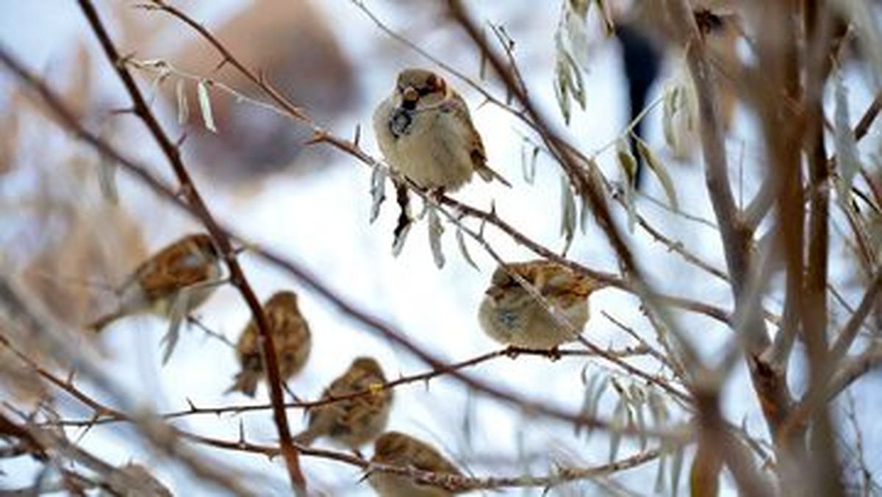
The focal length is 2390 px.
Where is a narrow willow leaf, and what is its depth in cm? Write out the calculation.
Pixel: (844, 141)
Opposite edges: (839, 73), (847, 203)
Size in the image = √((847 - 839)² + (203 - 73)²) = 130 px
Actual size ≈ 6.8 cm
Depth = focal length · actual size / size in the image = 2390 · 6.8 / 130 = 125.0 cm
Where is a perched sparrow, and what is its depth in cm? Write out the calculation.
Pixel: (431, 132)
Opposite edges: (395, 87), (467, 181)
Size in the image = √((467 - 395)² + (181 - 87)²) = 118 px
Actual size ≈ 10.2 cm
Depth = focal length · actual size / size in the image = 2390 · 10.2 / 118 = 206.6 cm
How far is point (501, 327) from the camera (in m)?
2.09
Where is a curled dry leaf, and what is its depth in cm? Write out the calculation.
Pixel: (629, 179)
Opposite edges: (622, 137), (633, 231)
Size in the image = √((633 - 622)² + (231 - 137)²) = 95 px
Actual size ≈ 5.6 cm
Depth = focal length · actual size / size in the image = 2390 · 5.6 / 95 = 140.9 cm
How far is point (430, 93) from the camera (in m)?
2.08
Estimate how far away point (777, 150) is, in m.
1.02
